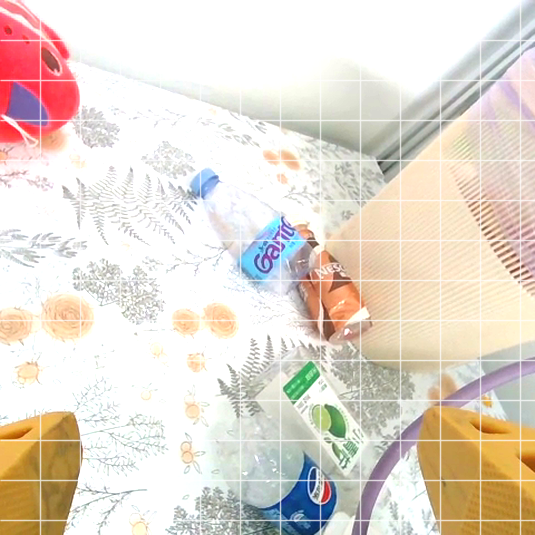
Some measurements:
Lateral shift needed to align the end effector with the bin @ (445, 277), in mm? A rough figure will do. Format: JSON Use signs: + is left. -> {"left_mm": -196}
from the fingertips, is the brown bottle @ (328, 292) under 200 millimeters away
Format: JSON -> {"estimate": false}
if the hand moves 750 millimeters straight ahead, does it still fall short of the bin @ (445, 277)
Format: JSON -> {"estimate": false}
